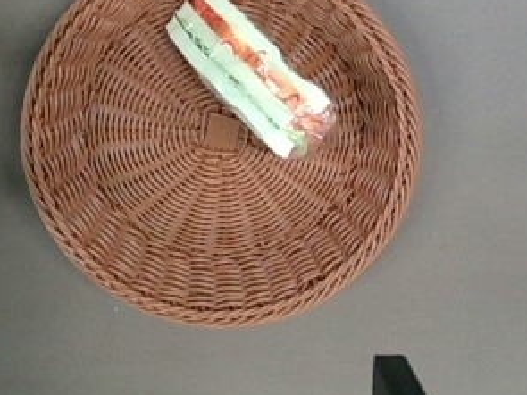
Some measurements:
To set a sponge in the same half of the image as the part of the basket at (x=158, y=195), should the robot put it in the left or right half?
left
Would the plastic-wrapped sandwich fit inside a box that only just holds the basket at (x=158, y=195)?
yes
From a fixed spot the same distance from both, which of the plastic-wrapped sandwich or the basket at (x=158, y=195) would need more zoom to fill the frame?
the plastic-wrapped sandwich
